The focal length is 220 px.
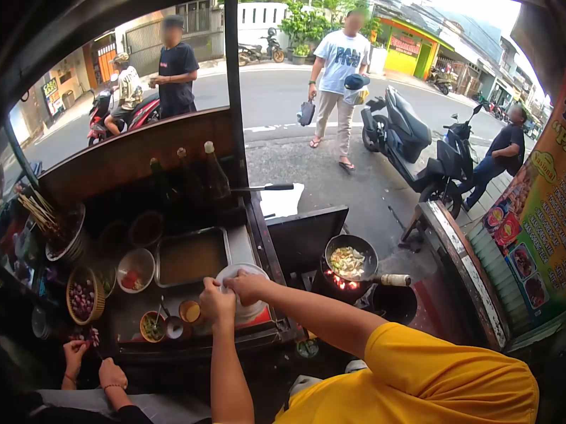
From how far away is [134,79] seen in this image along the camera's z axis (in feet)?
5.20

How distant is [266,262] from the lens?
65.1 centimetres

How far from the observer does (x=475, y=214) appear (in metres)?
1.85

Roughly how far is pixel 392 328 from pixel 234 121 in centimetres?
58.0

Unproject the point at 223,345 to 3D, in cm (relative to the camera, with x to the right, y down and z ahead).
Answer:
(-12.4, 26.6, 36.7)

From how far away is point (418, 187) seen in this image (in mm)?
1903

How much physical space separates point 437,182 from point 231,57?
207.8 cm

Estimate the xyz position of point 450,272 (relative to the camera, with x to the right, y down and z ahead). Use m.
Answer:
(1.420, 0.517, 1.390)

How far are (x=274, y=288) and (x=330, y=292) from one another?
1.816 ft

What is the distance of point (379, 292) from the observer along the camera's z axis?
220.1 cm

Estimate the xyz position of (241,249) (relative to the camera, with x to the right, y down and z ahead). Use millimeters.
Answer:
(-131, 120, 678)

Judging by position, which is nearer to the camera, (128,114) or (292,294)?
(292,294)

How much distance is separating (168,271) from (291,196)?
1.38m

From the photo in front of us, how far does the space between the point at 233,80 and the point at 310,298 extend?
512 mm

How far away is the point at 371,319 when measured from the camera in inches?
11.47

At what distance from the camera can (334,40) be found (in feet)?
4.80

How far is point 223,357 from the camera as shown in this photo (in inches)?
13.82

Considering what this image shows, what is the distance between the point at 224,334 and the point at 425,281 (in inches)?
65.67

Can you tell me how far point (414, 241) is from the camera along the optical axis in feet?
5.50
